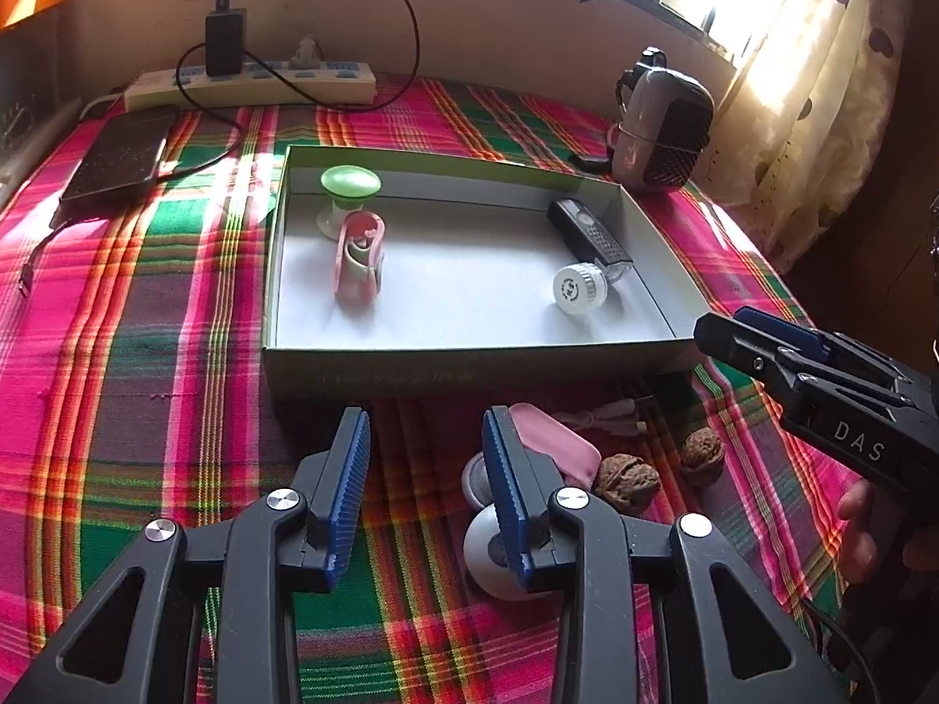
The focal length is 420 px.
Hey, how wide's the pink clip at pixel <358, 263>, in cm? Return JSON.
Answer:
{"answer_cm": 2.3}
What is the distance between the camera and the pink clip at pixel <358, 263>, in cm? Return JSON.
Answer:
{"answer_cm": 19.8}
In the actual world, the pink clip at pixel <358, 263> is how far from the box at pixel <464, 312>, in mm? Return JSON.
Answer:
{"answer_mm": 58}
